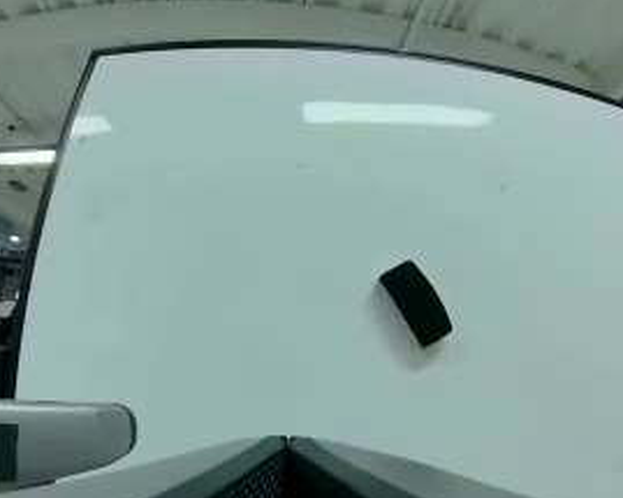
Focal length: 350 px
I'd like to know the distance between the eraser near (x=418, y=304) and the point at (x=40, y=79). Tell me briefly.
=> About 2.725 m.
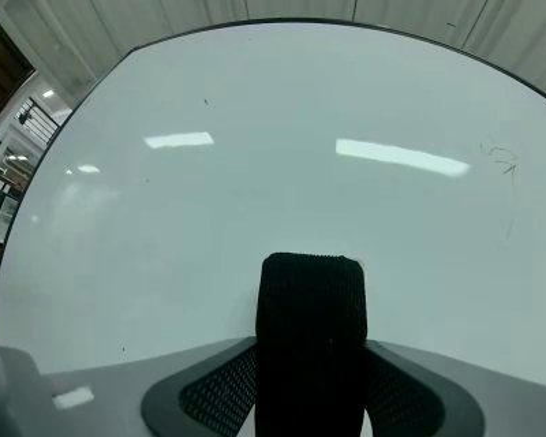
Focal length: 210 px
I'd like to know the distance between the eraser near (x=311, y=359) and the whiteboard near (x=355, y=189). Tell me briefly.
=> About 0.109 m.
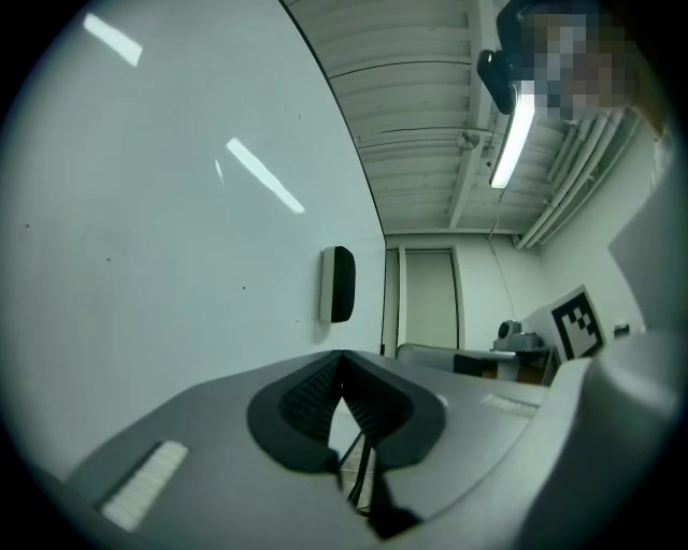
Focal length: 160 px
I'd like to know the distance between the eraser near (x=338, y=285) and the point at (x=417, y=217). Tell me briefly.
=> About 2.176 m.
